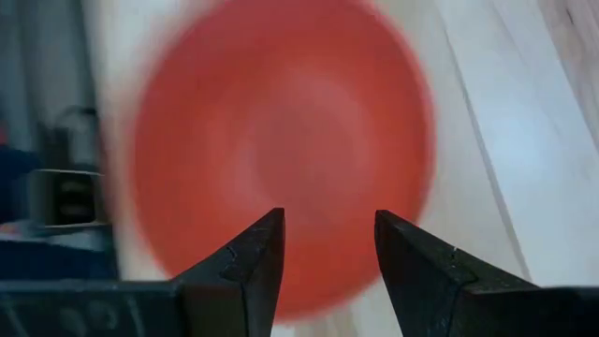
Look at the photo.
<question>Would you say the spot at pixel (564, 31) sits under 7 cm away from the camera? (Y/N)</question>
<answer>N</answer>
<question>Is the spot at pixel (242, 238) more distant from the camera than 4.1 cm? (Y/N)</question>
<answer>Y</answer>
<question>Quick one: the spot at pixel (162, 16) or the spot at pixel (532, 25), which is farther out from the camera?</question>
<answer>Measured from the camera, the farther of the spot at pixel (532, 25) and the spot at pixel (162, 16) is the spot at pixel (162, 16).</answer>
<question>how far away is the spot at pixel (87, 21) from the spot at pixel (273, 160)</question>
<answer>The distance separating the spot at pixel (273, 160) and the spot at pixel (87, 21) is roughly 26.8 cm.</answer>
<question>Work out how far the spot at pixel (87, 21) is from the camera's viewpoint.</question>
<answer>The camera is separated from the spot at pixel (87, 21) by 30.0 cm.</answer>
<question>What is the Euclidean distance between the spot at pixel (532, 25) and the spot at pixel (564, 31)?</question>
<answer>The distance from the spot at pixel (532, 25) to the spot at pixel (564, 31) is 1.4 cm.</answer>
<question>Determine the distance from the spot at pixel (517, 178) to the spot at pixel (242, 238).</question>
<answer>Straight-line distance, the spot at pixel (517, 178) to the spot at pixel (242, 238): 14.6 cm.</answer>
